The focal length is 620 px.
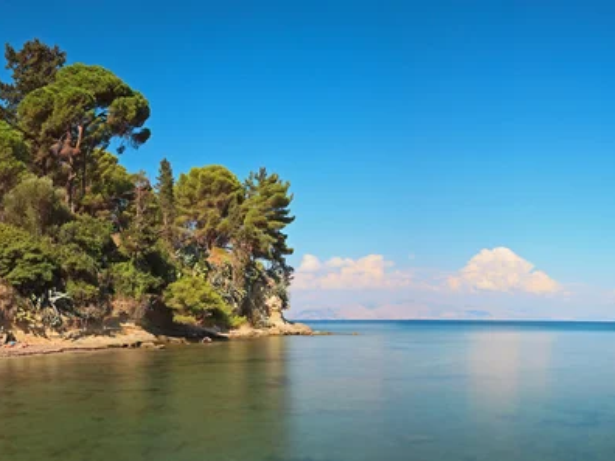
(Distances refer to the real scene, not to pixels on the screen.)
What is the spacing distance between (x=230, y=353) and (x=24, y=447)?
79.6 ft

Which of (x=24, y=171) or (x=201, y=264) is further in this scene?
(x=201, y=264)

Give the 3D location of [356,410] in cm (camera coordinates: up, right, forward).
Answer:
(-502, 134, 1741)

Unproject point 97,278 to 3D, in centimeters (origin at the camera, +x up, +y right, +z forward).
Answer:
(-295, -1292, 3737)

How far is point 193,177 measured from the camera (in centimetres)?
6329

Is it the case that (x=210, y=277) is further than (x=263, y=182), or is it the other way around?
(x=263, y=182)

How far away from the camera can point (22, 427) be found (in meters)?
13.0

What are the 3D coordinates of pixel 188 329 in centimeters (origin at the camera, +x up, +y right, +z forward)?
(-761, -913, 4705)

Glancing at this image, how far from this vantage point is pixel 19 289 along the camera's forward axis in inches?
1272

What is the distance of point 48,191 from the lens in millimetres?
36679

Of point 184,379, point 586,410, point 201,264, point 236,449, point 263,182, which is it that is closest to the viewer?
point 236,449

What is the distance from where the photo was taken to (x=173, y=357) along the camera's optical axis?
3071cm

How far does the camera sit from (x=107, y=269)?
39007 millimetres

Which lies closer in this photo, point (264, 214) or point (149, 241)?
point (149, 241)

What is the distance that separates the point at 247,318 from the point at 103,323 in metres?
24.1

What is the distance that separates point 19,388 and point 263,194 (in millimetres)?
47181

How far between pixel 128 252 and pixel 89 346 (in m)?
9.56

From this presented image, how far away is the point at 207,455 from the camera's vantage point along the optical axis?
1133cm

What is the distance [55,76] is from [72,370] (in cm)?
3109

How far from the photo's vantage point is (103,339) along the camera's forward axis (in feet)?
118

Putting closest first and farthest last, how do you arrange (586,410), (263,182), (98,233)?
(586,410)
(98,233)
(263,182)

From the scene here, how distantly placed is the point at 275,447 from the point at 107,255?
31203 mm

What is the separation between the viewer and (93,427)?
13320 mm
